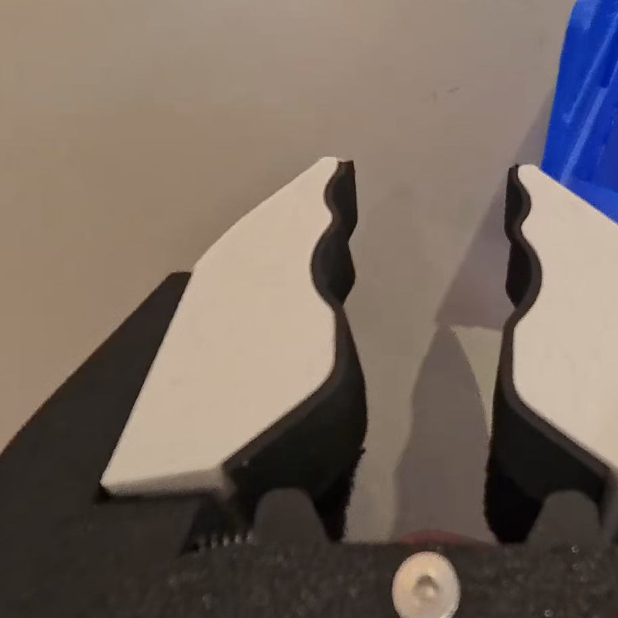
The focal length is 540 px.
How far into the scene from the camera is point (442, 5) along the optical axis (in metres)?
0.255

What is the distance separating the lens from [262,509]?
6.5 cm

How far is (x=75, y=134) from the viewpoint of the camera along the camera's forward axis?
0.259 meters

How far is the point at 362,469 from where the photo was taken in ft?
0.569

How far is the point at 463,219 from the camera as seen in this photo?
201mm

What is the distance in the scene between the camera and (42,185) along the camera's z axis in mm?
249

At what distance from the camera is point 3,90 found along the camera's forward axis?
0.281m

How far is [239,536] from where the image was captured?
74 mm
